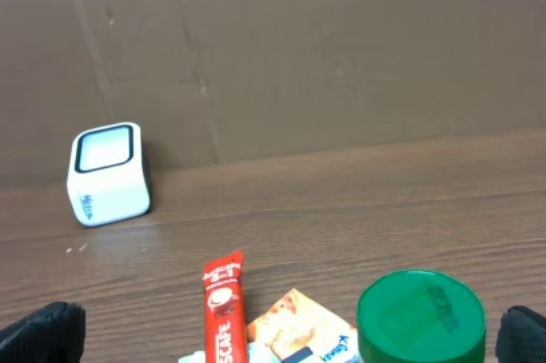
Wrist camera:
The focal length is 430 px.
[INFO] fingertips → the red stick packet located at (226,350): 19.5 cm
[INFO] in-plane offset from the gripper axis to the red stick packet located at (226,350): Left by 4.2 cm and down by 14.4 cm
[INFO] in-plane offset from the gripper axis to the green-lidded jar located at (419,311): Right by 6.4 cm and down by 8.7 cm
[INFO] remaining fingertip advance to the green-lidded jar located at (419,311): 9.8 cm
